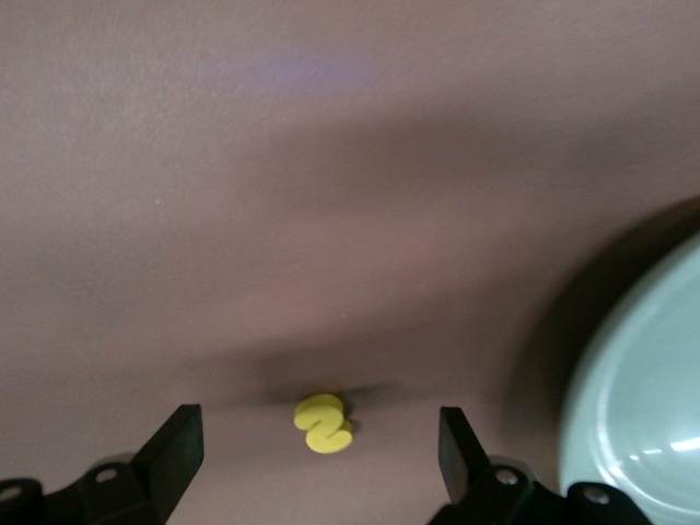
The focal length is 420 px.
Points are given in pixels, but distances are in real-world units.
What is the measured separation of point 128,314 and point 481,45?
0.162 metres

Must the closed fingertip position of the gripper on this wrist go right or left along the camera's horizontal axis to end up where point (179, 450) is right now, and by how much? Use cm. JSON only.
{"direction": "left", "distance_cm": 4.3}

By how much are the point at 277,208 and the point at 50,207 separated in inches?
3.26

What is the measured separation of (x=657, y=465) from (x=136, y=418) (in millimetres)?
229

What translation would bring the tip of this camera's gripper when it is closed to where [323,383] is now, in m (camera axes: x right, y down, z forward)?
(-0.002, -0.010, 0.013)

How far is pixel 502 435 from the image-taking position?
0.608ft

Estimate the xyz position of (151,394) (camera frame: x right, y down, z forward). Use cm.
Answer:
(-8.5, 5.5, 17.9)

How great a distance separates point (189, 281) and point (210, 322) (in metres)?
0.018

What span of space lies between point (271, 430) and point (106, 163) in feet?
0.411

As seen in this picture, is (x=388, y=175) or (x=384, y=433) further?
(x=384, y=433)

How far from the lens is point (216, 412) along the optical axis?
0.182m

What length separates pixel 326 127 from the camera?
0.144m

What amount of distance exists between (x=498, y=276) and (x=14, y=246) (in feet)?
0.600

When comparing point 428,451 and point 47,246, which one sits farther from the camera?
point 428,451

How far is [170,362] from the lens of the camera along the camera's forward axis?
0.174 m

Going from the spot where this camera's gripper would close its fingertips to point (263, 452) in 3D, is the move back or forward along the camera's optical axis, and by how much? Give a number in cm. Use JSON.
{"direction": "forward", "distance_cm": 2.5}

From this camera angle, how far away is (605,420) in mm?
173

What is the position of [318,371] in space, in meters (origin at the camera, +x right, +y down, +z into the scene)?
(-0.014, 0.044, 0.175)

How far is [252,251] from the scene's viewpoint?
15.8 centimetres

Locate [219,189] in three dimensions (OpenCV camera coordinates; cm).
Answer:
(-4.8, -2.7, 15.1)

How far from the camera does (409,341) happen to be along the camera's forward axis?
0.171 metres

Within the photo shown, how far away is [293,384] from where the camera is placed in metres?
0.177

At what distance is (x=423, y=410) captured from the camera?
18.1 cm

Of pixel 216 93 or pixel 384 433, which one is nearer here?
pixel 216 93

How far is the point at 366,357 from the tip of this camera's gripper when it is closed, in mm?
29
